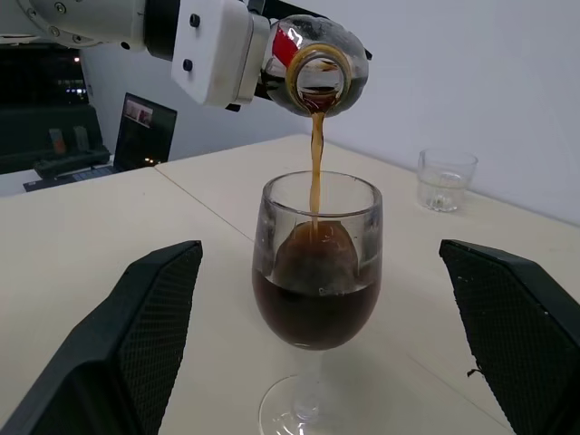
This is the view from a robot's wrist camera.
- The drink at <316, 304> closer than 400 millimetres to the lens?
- Yes
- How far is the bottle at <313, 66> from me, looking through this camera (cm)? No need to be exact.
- 16 centimetres
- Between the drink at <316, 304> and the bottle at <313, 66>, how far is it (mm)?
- 111 millimetres
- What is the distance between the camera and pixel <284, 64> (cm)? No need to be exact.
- 17 centimetres
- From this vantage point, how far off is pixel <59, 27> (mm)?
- 205 millimetres
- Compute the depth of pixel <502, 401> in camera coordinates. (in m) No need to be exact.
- 0.08 metres
